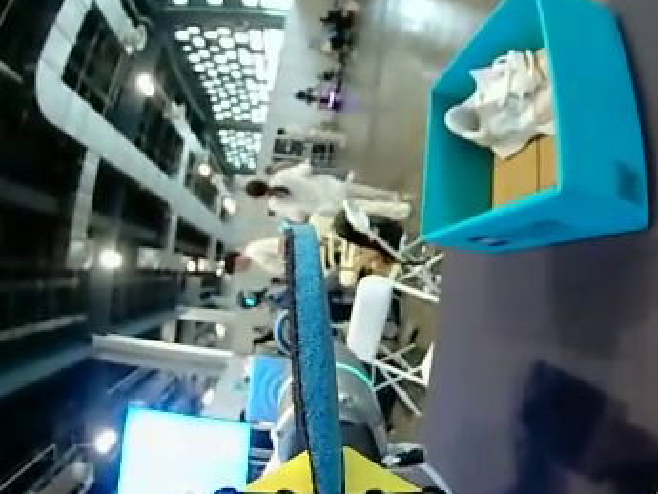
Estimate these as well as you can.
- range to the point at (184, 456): 5.3ft
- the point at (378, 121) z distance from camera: 16.6ft
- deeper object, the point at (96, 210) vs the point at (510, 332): The point at (96, 210)
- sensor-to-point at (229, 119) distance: 25.1ft
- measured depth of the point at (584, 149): 1.1ft
